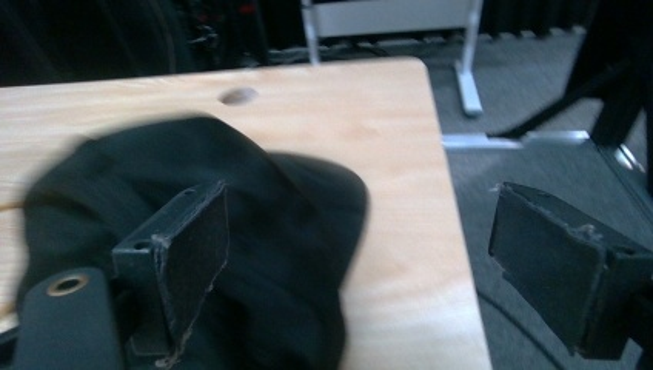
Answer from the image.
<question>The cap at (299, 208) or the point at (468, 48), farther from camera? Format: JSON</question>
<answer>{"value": "point at (468, 48)"}</answer>
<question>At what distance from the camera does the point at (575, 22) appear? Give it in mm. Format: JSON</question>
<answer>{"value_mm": 1864}</answer>
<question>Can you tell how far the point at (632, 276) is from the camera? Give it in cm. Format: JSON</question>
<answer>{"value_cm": 6.0}</answer>
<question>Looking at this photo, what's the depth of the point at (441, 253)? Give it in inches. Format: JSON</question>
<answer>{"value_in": 9.0}</answer>
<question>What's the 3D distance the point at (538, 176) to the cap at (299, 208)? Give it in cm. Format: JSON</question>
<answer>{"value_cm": 111.0}</answer>
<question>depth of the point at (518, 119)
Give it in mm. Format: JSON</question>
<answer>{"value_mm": 1337}</answer>
